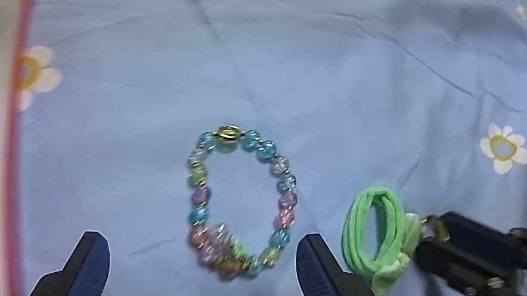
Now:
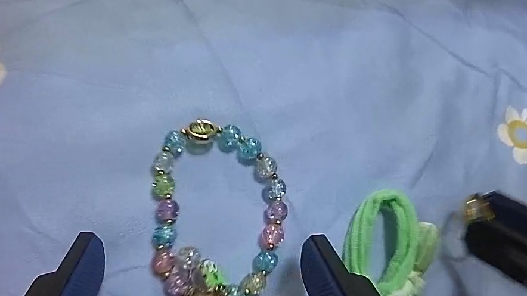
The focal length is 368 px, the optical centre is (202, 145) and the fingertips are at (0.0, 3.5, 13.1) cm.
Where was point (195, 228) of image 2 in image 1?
[224, 210]
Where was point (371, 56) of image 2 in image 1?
[368, 77]
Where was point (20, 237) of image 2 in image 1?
[76, 215]
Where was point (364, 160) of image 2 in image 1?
[363, 162]
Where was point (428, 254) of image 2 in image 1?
[412, 239]
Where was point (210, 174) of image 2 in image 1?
[235, 168]
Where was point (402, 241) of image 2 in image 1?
[391, 228]
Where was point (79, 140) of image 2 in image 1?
[127, 136]
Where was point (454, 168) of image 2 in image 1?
[439, 174]
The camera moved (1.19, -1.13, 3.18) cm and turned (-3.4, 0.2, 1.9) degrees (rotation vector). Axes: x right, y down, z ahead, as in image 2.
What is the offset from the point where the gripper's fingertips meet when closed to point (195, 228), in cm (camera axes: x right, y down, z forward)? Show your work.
Same point in image 1: (224, 210)
Lens distortion: small
Corrected for the turn = (224, 210) rotated by (3.4, -0.2, -1.9) degrees = (224, 187)
Parallax in y = 187 - 228 = -41 px
Pixels from centre = 187 - 145 = 42 px
Depth = (focal length * move down - pixels from centre * move ahead) / parallax = (368 * (-1.13) - 42 * 3.18) / (-41) = (-415.84 - 133.56) / (-41) = -549.4 / (-41) = 13.4 cm
Right of the camera = (x - centre x) * depth / focal length = (195 - 202) * 13.4 / 368 = -0.3 cm
Down from the camera = (y - centre y) * depth / focal length = (228 - 145) * 13.4 / 368 = 3.0 cm
From the fingertips = (right, down, depth) - fingertips = (-0.3, 3.0, 13.4) - (0.0, 3.5, 13.1) = (-0.3, -0.5, 0.3) cm
Between the fingers? yes
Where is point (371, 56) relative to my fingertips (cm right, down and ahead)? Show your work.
Same point in image 1: (368, 77)
Lens distortion: too large to triangulate
Depth by eye ~ 18.2 cm
Right of the camera ~ 9.2 cm
Down from the camera ~ -4.9 cm
From the fingertips = (right, down, depth) - fingertips = (9.2, -4.9, 18.2) - (0.0, 3.5, 13.1) = (9.2, -8.4, 5.1) cm
Between the fingers? no
